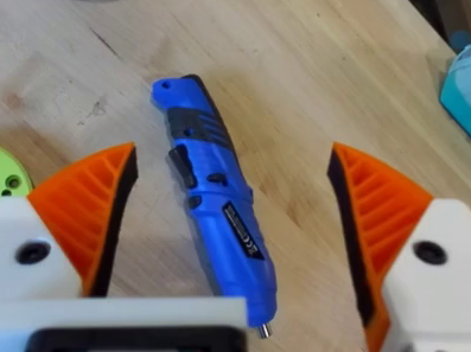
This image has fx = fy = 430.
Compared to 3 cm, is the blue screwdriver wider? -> Yep.
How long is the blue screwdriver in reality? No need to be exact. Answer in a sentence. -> The length of the blue screwdriver is about 20 cm.
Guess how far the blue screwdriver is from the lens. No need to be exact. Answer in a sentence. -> From the lens, the blue screwdriver is about 33 cm away.
